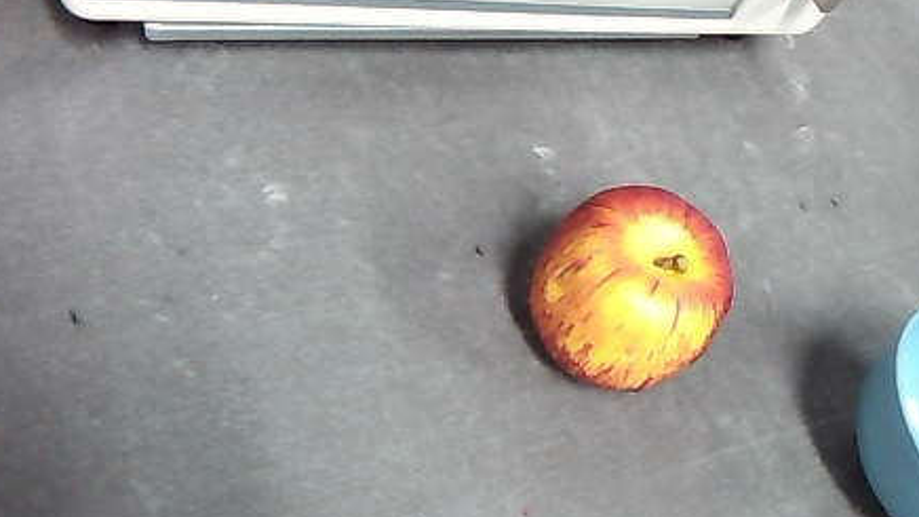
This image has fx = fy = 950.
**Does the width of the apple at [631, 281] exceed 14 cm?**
no

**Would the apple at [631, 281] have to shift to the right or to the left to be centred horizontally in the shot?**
left

